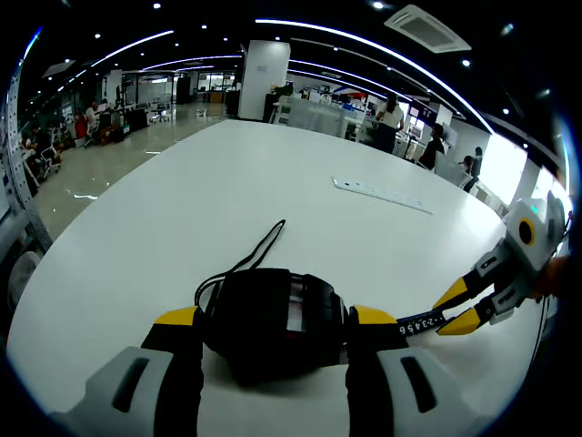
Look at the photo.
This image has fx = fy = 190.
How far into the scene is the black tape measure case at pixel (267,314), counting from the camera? Approximately 7.7 centimetres.
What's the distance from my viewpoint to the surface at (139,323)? Approximately 11.7 centimetres.
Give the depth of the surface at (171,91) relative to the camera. Approximately 411.2 centimetres.
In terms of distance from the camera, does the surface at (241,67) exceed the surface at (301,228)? Yes.
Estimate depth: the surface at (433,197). Approximately 50.5 centimetres.
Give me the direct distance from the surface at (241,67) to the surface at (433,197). Approximately 590.3 centimetres.
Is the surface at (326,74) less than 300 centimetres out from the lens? No.
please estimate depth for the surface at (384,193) Approximately 41.0 centimetres.
